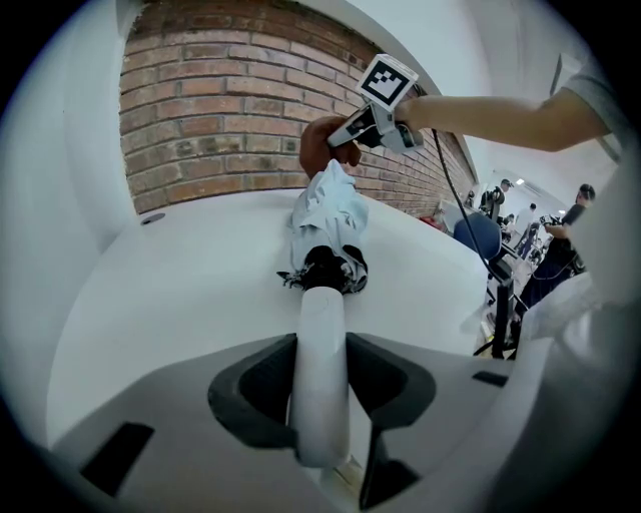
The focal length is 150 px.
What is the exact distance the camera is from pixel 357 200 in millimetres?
189

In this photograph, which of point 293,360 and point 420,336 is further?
point 420,336

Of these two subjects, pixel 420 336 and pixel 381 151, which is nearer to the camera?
pixel 420 336

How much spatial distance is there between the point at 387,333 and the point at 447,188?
236.1 centimetres

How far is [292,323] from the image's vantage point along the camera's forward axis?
12.7 centimetres

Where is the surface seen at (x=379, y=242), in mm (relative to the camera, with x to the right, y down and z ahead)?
(105, -27, 267)

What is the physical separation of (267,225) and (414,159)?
1151 millimetres

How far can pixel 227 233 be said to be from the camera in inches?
9.28

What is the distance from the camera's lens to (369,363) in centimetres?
7.5

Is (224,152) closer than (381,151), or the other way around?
(224,152)

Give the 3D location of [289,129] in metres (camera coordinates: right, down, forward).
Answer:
(-0.105, -0.428, 0.411)

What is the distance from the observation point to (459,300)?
16.4cm

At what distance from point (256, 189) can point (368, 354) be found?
54.8cm

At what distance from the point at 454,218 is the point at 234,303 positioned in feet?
6.33

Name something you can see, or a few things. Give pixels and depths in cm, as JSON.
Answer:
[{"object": "cloth", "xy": [329, 212], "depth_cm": 15.3}]

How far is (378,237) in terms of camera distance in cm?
28.3

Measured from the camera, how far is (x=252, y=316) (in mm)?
127

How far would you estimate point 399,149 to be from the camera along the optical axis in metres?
0.23
